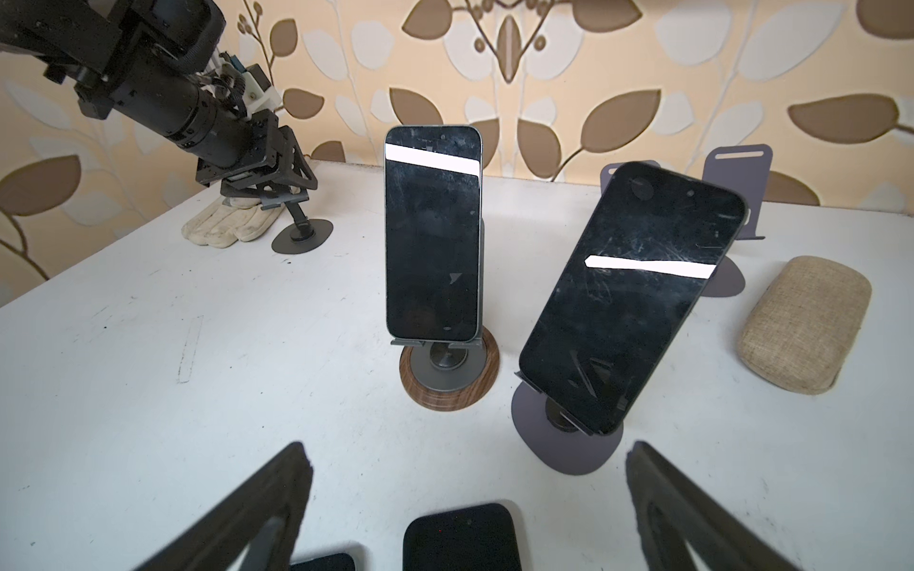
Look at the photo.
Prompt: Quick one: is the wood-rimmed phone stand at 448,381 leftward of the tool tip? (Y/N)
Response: Y.

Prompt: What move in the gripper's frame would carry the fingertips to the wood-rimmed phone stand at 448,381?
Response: Left by 0.015 metres, then down by 0.111 metres, then forward by 0.150 metres.

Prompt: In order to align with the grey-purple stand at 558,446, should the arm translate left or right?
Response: Right.

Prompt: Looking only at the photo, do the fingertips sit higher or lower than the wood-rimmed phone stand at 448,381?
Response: Lower.

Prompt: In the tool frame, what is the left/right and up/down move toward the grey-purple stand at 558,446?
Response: Right by 0.070 metres, then down by 0.127 metres.

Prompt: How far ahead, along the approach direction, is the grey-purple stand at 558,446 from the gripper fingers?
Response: 0.104 metres.

